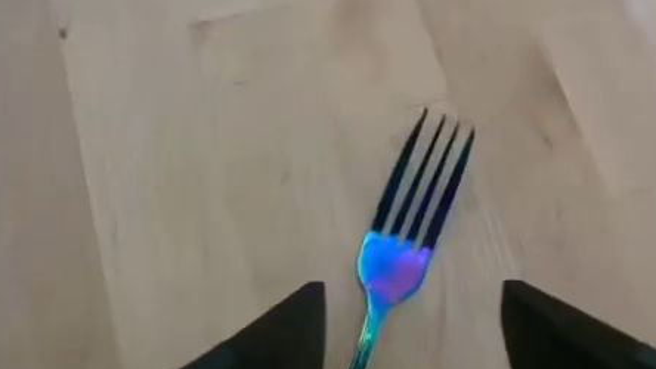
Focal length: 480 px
distance camera to the fork at (401, 230): 16.9 centimetres
the spot at (178, 130) camera distance: 18.1 centimetres
measured depth of the spot at (324, 259): 16.8 centimetres
